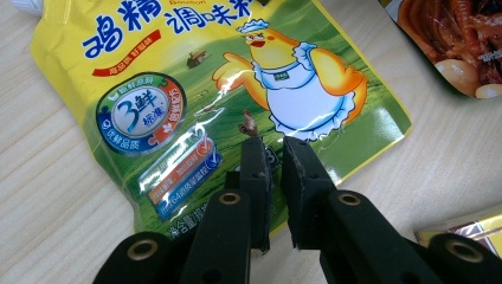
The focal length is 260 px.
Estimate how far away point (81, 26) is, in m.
0.135
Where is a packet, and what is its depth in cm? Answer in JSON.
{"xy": [180, 76], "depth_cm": 11.5}
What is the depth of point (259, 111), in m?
0.105
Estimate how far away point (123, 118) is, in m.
0.114
